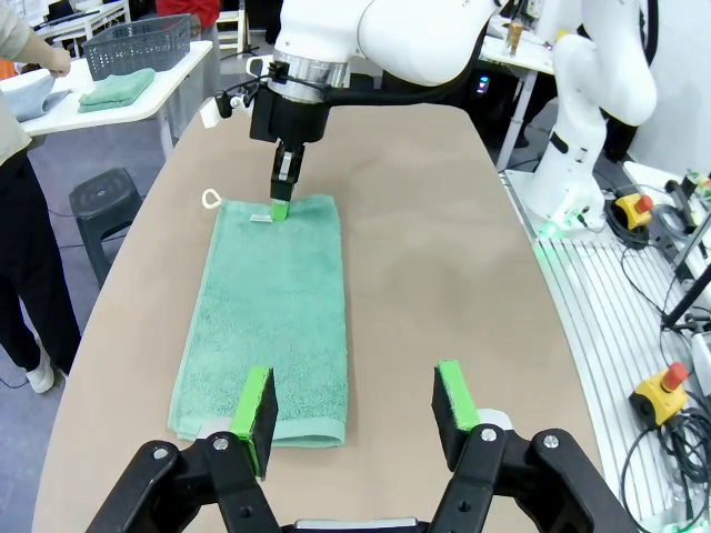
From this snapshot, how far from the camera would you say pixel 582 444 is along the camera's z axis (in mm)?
365

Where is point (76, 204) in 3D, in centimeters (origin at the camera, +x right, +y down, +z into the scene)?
(-104.5, -26.2, 125.3)

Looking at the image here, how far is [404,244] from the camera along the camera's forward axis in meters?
0.548

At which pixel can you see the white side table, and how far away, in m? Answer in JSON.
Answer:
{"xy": [131, 112], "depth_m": 0.798}

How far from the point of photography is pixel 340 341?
434 mm

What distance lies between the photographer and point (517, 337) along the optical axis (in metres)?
0.459

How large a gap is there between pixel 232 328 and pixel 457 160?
502 mm

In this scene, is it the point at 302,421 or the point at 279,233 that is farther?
the point at 279,233

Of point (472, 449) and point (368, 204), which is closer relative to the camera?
point (472, 449)

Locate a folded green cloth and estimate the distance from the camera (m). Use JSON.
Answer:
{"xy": [117, 88], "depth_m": 0.803}

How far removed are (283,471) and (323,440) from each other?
49 millimetres

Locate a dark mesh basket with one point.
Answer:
(140,48)

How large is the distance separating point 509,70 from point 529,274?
7.813 feet

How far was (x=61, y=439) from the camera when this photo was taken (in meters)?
0.322

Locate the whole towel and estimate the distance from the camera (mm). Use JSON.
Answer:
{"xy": [272, 300], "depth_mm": 467}

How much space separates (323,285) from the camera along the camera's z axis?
48.7cm

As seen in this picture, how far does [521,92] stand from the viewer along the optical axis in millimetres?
1770

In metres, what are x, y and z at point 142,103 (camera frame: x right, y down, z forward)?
(-0.513, -0.415, 0.827)

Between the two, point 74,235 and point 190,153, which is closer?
point 190,153

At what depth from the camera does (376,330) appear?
1.486ft

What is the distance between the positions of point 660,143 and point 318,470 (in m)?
3.232
